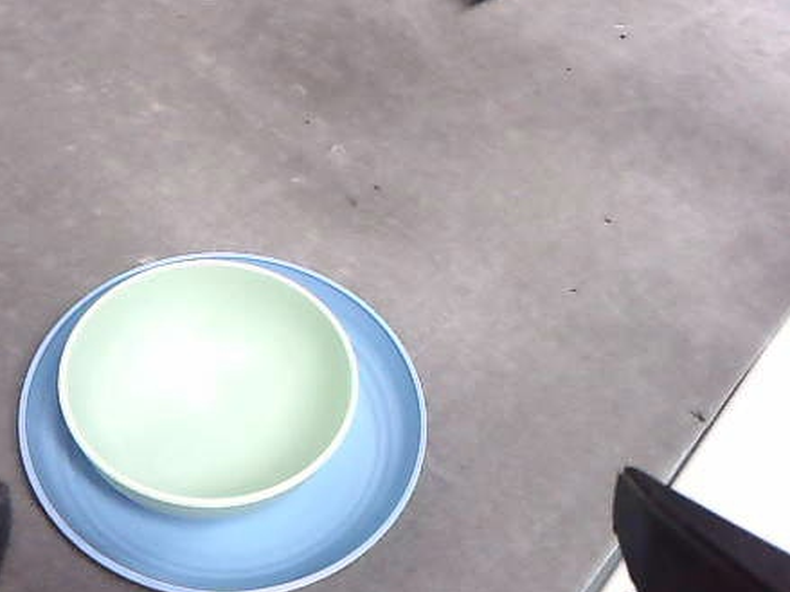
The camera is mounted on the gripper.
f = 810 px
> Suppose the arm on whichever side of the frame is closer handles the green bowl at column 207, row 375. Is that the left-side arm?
yes
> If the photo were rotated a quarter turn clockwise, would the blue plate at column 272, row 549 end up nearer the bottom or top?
top
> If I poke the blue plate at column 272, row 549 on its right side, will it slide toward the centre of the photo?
no
